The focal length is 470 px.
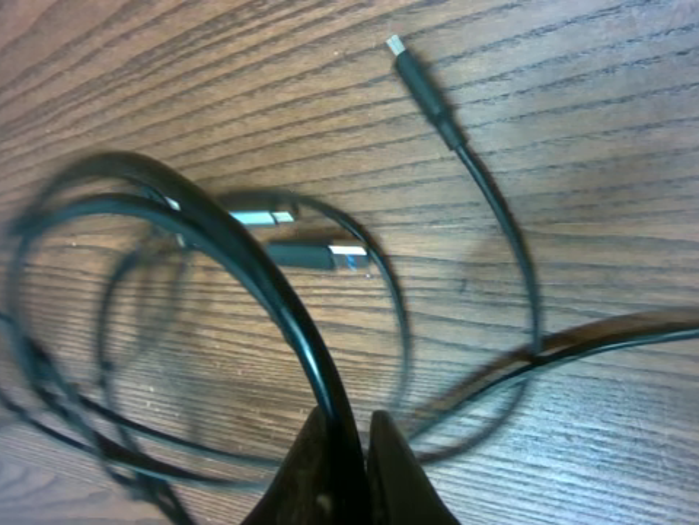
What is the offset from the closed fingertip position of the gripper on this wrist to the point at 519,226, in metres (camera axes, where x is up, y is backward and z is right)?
(0.047, -0.063, 0.055)

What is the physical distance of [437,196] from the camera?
0.548 feet

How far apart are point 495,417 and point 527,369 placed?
2.5cm

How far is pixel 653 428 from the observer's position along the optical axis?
0.15m

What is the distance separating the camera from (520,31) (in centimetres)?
14.3

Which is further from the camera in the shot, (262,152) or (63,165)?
(63,165)

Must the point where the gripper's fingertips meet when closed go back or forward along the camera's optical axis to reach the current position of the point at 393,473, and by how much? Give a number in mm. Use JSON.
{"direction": "back", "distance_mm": 28}

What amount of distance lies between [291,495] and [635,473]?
15.2 centimetres

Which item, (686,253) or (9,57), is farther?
(9,57)

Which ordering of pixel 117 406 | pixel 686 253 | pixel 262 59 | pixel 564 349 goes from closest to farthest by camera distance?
1. pixel 686 253
2. pixel 564 349
3. pixel 262 59
4. pixel 117 406

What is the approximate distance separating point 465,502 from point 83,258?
0.22m

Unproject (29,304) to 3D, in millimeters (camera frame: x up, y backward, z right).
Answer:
(-25, -286, -191)

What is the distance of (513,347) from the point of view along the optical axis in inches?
6.64

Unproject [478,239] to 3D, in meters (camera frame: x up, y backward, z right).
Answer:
(0.008, -0.165, 0.045)

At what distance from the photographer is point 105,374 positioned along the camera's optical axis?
0.27 meters

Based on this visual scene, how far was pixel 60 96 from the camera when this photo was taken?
0.23 meters

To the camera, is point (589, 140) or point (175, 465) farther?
point (175, 465)

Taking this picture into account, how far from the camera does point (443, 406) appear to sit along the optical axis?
18.7cm

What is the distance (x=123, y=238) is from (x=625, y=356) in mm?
226

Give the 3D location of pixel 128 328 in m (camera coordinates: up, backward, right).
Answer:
(-0.035, -0.254, -0.117)

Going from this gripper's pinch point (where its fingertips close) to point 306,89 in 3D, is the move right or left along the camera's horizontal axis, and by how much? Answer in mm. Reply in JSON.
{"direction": "left", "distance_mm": 19}

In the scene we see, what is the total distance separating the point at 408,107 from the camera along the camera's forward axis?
0.537ft

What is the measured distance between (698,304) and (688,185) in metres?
0.04

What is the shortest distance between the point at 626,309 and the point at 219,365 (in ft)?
0.58

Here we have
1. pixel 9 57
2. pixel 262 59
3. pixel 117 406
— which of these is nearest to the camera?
pixel 262 59

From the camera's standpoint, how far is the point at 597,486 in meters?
0.17

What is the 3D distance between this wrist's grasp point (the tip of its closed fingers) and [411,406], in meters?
0.10
